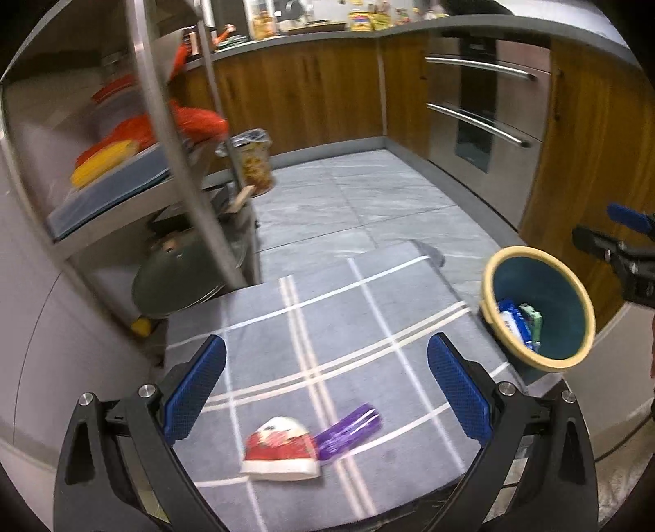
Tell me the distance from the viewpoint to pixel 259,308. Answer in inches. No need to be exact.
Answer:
~16 inches
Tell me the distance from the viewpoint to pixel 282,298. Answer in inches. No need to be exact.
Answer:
~17 inches
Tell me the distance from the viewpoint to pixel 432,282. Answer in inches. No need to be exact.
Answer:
~16 inches
